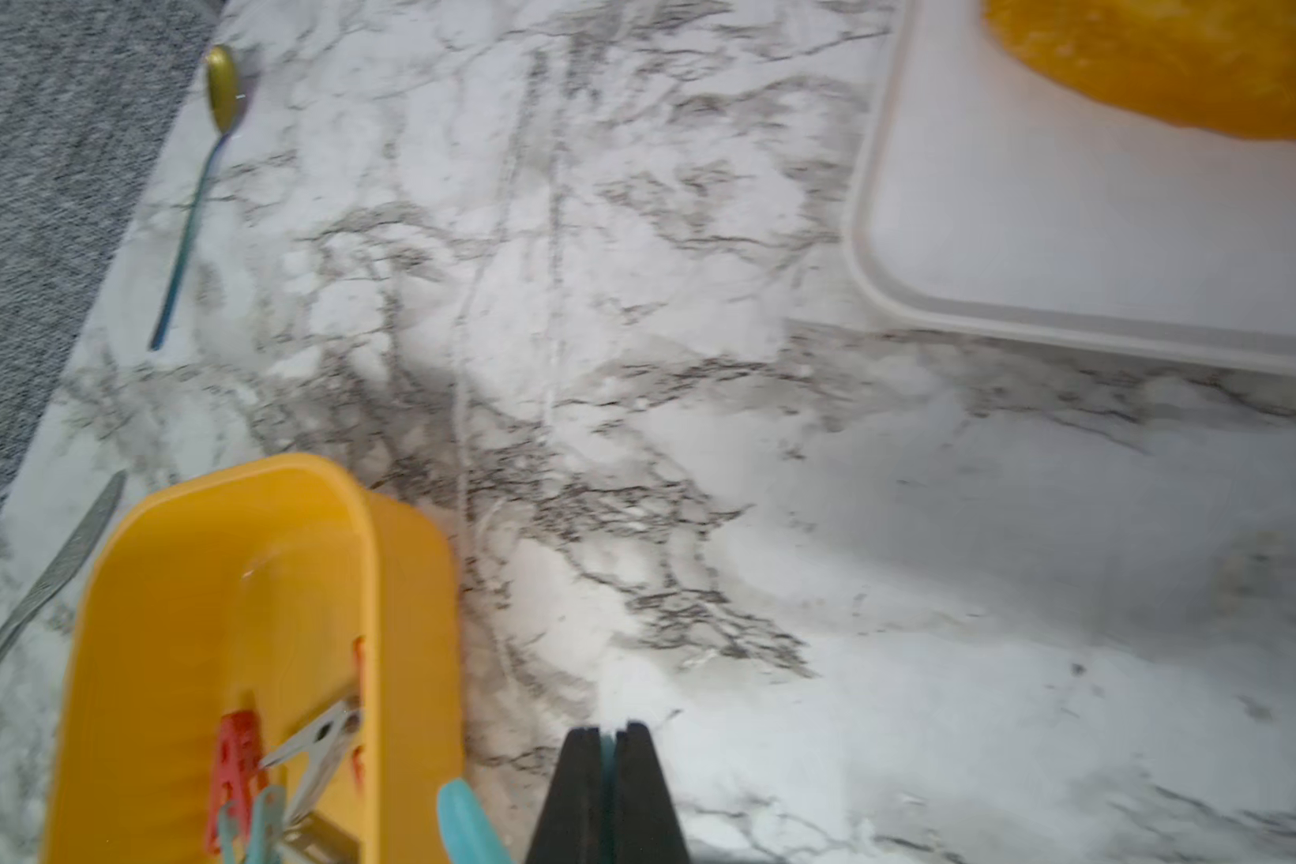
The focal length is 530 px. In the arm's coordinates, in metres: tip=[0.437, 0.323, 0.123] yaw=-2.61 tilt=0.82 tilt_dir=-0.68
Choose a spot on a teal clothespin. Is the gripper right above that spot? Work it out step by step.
Teal clothespin: at (474, 846)
Where the gripper would land: (608, 762)
Offset right in the picture ≈ -0.021 m
Offset up in the picture ≈ -0.013 m
Picture right, in the arm's axes = (cos(yaw), sin(yaw)) = (cos(-2.61), sin(-2.61)) = (-0.862, -0.507)
Picture up, in the arm's axes = (-sin(yaw), cos(yaw)) = (0.507, -0.862)
Move = offset right × picture right + offset up × picture up = -0.021 × (-0.862, -0.507) + (-0.013) × (0.507, -0.862) = (0.012, 0.022) m
Goal = tip + move = (0.437, 0.323) + (0.012, 0.022) = (0.449, 0.345) m
Length of the move = √(0.012² + 0.022²) = 0.025 m
Lined up (within 0.02 m)? 0.025 ≥ 0.02, so no
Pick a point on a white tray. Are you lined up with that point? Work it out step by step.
White tray: at (1098, 272)
Where the gripper would land: (608, 762)
Offset right in the picture ≈ 0.135 m
Offset up in the picture ≈ 0.127 m
Picture right, in the arm's axes = (cos(yaw), sin(yaw)) = (cos(-2.61), sin(-2.61)) = (-0.862, -0.507)
Picture up, in the arm's axes = (-sin(yaw), cos(yaw)) = (0.507, -0.862)
Move = offset right × picture right + offset up × picture up = 0.135 × (-0.862, -0.507) + 0.127 × (0.507, -0.862) = (-0.052, -0.178) m
Goal = tip + move = (0.437, 0.323) + (-0.052, -0.178) = (0.385, 0.145) m
Length of the move = √((-0.052)² + (-0.178)²) = 0.185 m
Lined up (within 0.02 m)? 0.185 ≥ 0.02, so no
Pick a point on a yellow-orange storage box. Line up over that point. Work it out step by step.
Yellow-orange storage box: at (407, 615)
Where the gripper would land: (608, 762)
Offset right in the picture ≈ -0.098 m
Offset up in the picture ≈ 0.025 m
Picture right, in the arm's axes = (cos(yaw), sin(yaw)) = (cos(-2.61), sin(-2.61)) = (-0.862, -0.507)
Picture up, in the arm's axes = (-sin(yaw), cos(yaw)) = (0.507, -0.862)
Move = offset right × picture right + offset up × picture up = -0.098 × (-0.862, -0.507) + 0.025 × (0.507, -0.862) = (0.097, 0.028) m
Goal = tip + move = (0.437, 0.323) + (0.097, 0.028) = (0.534, 0.351) m
Length of the move = √(0.097² + 0.028²) = 0.101 m
Lined up before the move (within 0.02 m)? 0.101 ≥ 0.02, so no
